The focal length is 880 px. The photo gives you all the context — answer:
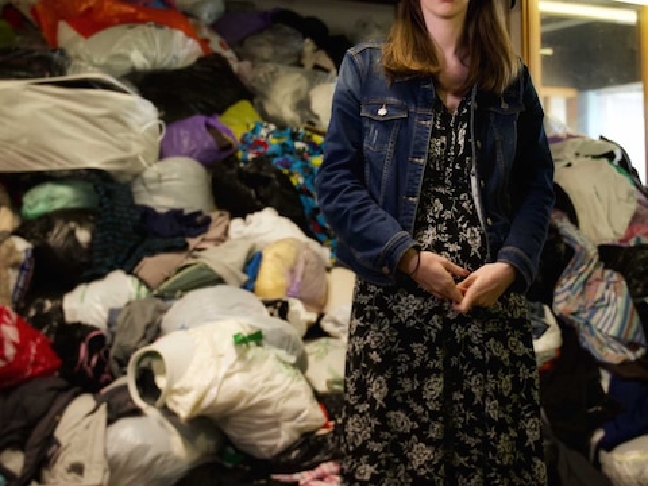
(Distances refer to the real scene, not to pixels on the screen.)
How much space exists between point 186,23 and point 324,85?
69 centimetres

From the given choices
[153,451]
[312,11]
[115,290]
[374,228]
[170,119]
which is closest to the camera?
[374,228]

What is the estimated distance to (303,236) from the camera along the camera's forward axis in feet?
11.5

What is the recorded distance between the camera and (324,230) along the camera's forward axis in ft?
12.1

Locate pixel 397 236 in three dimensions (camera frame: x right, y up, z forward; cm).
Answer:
(14, 1, 170)

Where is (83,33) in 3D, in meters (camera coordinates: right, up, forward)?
(-1.02, 0.89, 3.77)

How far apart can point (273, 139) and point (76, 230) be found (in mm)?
1026

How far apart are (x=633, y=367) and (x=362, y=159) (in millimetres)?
1821

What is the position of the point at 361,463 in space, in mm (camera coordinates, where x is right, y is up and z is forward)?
(77, -461, 1823)

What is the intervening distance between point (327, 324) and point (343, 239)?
4.92 ft

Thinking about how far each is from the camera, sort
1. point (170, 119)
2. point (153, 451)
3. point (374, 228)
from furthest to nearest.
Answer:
1. point (170, 119)
2. point (153, 451)
3. point (374, 228)

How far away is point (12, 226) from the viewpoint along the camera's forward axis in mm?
3235

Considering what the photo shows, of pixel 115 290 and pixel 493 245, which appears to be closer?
pixel 493 245

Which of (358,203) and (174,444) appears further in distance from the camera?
(174,444)

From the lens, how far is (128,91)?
3.50m

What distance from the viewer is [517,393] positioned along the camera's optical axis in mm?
1837

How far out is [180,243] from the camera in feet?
11.2

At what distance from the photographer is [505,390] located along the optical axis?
1.81 m

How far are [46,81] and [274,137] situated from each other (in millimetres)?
1002

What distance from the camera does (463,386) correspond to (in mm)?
1808

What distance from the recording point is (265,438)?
261 cm

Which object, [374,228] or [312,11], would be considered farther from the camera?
[312,11]

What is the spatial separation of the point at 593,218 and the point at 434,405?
2017 millimetres
